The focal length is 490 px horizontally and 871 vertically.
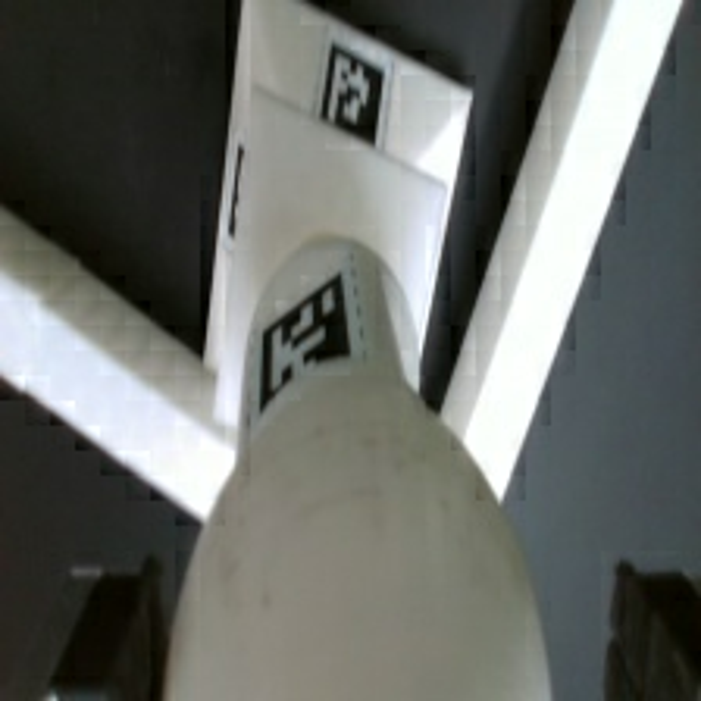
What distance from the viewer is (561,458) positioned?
0.224 m

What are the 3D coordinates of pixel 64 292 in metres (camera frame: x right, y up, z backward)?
(-0.109, 0.011, -0.185)

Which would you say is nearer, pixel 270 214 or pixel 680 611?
pixel 680 611

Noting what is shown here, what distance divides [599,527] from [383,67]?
15.5 cm

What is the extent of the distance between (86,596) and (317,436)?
0.037 metres

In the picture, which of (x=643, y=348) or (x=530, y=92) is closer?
(x=530, y=92)

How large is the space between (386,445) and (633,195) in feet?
0.581

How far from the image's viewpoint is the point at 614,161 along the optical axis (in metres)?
0.168

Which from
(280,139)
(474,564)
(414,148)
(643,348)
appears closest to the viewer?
(474,564)

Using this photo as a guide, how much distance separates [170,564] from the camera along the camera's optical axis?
8.99 inches

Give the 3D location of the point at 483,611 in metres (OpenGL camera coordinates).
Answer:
(0.016, -0.019, -0.063)

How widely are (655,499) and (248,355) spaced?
203 millimetres

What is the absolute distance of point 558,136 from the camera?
0.173 m

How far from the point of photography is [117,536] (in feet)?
0.739

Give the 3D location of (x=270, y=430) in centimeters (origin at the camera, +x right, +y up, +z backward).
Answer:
(-1.3, -0.8, -7.7)

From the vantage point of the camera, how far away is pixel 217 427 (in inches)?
7.50

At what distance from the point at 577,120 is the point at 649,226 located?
0.206 feet

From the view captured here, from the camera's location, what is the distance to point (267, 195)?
0.451ft

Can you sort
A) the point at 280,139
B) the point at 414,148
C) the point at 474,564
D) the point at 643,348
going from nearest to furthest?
1. the point at 474,564
2. the point at 280,139
3. the point at 414,148
4. the point at 643,348

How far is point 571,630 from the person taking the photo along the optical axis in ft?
0.788

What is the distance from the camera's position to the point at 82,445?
0.217 meters

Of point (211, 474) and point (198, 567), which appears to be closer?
point (198, 567)
